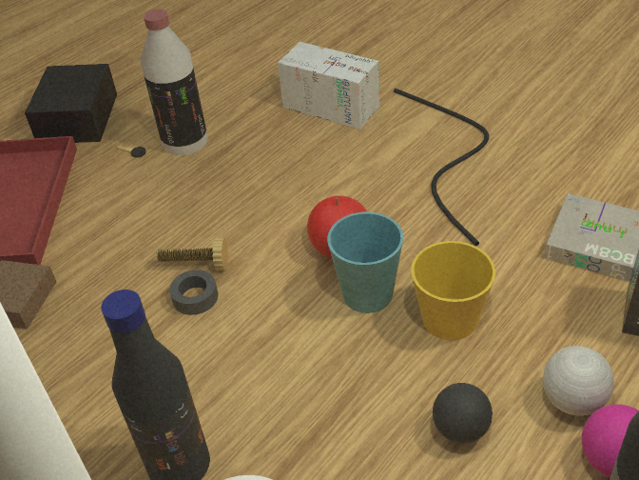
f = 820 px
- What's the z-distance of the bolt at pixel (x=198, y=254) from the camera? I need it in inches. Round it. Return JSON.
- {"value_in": 38}
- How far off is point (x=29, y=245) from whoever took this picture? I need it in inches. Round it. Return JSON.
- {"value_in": 40}
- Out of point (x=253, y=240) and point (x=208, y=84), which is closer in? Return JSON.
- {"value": "point (x=253, y=240)"}
